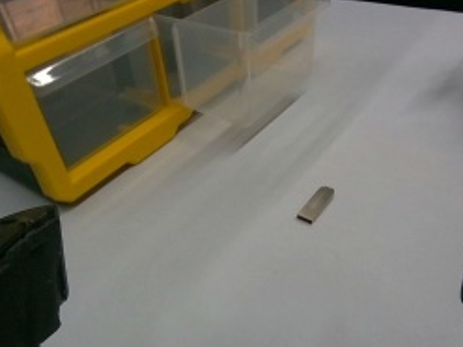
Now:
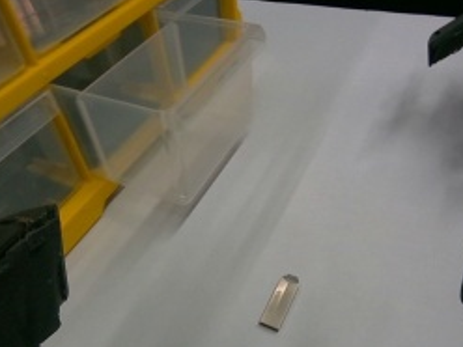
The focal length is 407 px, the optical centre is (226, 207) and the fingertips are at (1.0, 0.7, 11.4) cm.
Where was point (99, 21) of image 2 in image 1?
out of view
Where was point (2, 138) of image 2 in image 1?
[114, 45]
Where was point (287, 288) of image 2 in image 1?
[324, 196]
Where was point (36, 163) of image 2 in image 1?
[126, 91]
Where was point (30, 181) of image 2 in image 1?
[119, 104]
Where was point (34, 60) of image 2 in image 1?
out of view
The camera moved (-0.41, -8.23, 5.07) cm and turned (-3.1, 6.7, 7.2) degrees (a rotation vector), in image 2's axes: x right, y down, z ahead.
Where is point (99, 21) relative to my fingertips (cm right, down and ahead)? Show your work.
In image 1: out of view, so can't triangulate
Depth ~ 27.8 cm
Right of the camera = (x - centre x) * depth / focal length = (99 - 226) * 27.8 / 407 = -8.7 cm
Down from the camera = (y - centre y) * depth / focal length = (21 - 207) * 27.8 / 407 = -12.7 cm
Offset = (right, down, depth) - fingertips = (-8.7, -12.7, 27.8) - (1.0, 0.7, 11.4) = (-9.7, -13.4, 16.4) cm
Between the fingers? no
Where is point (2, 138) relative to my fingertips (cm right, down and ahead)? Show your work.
In image 1: (114, 45)
Lens distortion: small
Without the rotation = (114, 45) rotated by (3.1, -6.7, -7.2) degrees = (35, 31)
Disparity in y = 31 - 138 = -107 px
Pixels from centre = 31 - 207 = -176 px
Depth = (focal length * move down - pixels from centre * move ahead) / disparity = (407 * (-8.23) - (-176) * 5.07) / (-107) = (-3349.61 - (-892.32)) / (-107) = -2457.29 / (-107) = 23.0 cm
Right of the camera = (x - centre x) * depth / focal length = (2 - 226) * 23.0 / 407 = -12.7 cm
Down from the camera = (y - centre y) * depth / focal length = (138 - 207) * 23.0 / 407 = -3.9 cm
Offset = (right, down, depth) - fingertips = (-12.7, -3.9, 23.0) - (1.0, 0.7, 11.4) = (-13.7, -4.6, 11.6) cm
Between the fingers? no
